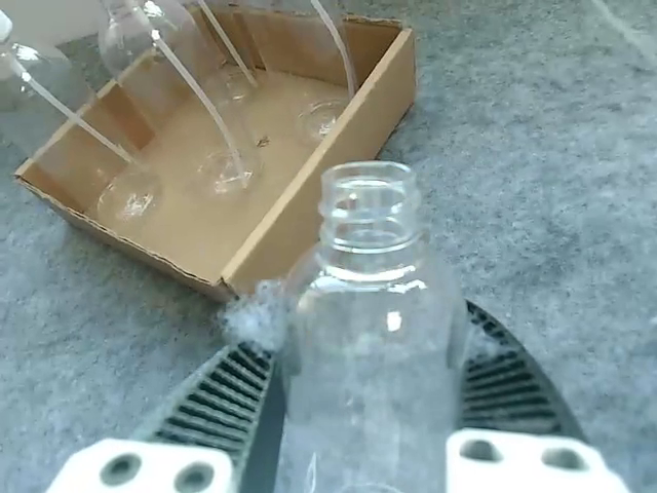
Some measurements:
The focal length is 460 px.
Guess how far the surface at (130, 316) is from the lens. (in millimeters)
About 219 millimetres
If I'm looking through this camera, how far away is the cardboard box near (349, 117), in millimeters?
About 196 millimetres
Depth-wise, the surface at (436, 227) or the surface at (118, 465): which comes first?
The surface at (118, 465)
